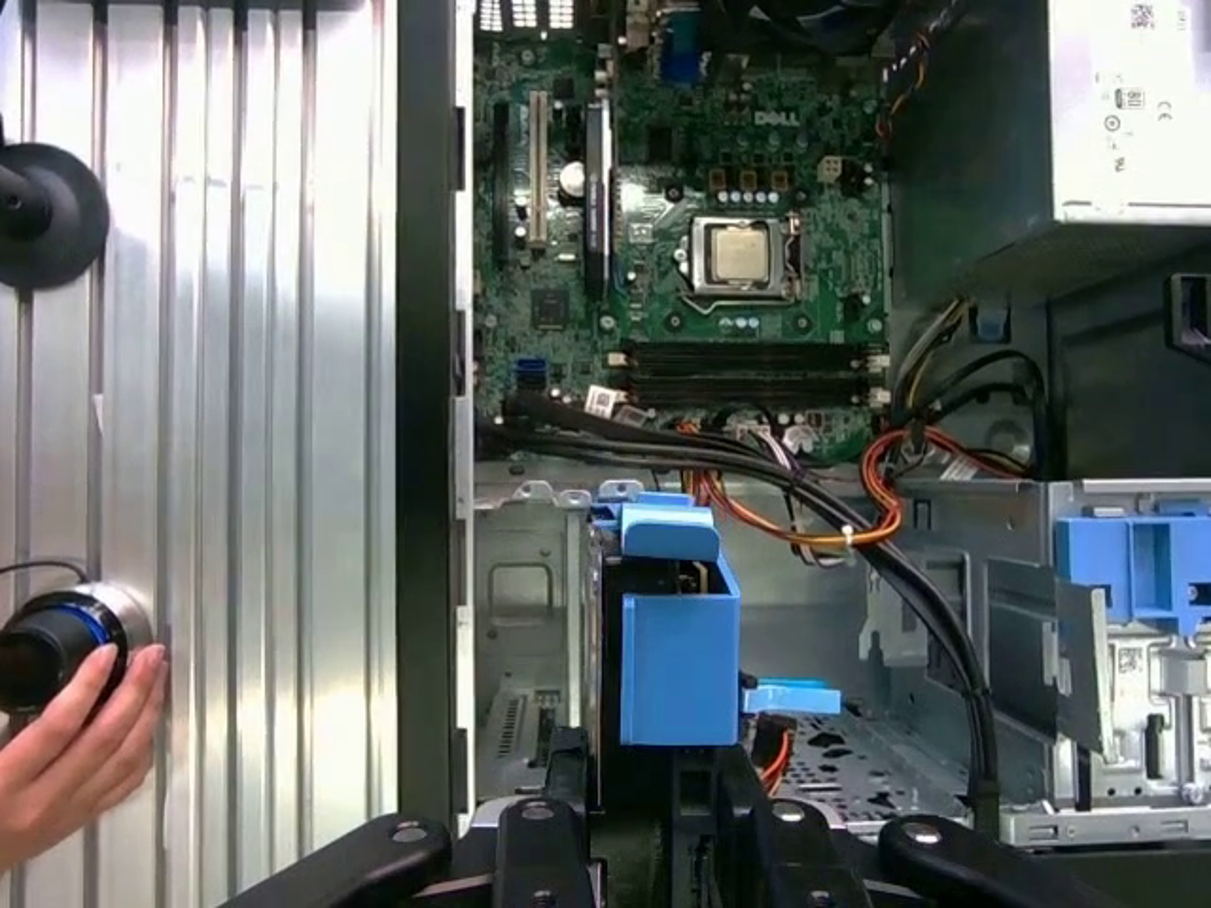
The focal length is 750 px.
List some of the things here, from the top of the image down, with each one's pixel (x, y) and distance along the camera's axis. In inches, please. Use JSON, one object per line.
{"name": "black RAM slot", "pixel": [598, 127], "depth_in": 14.2}
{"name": "black RAM slot", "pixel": [502, 192], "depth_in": 16.6}
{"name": "black round object", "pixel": [76, 233], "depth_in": 16.6}
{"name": "green computer motherboard", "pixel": [710, 244], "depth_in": 16.8}
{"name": "black RAM slot", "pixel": [648, 358], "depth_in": 16.6}
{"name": "black RAM slot", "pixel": [646, 390], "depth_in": 16.6}
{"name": "black cable bundle", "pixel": [544, 426], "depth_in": 14.6}
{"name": "blue plastic latch", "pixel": [648, 530], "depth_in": 4.9}
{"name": "blue plastic latch", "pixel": [1155, 572], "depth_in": 11.4}
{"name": "black round object", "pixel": [44, 649], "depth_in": 14.8}
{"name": "blue plastic latch", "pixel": [812, 697], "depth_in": 10.5}

